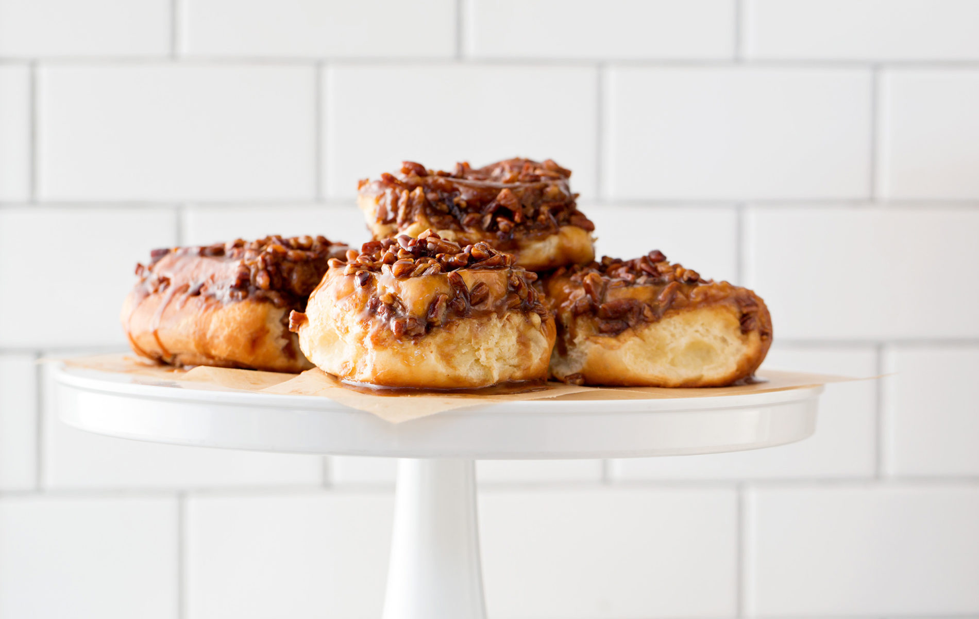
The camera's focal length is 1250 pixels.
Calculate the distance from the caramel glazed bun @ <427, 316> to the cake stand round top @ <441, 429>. ~53 mm
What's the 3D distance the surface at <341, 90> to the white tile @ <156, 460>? ~240 mm
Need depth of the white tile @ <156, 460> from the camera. ~728 mm
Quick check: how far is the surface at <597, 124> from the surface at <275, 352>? ~317 mm
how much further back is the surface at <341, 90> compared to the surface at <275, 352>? ~246 mm
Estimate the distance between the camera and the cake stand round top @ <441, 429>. ~372 mm
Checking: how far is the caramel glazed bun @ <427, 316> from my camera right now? ~413 mm
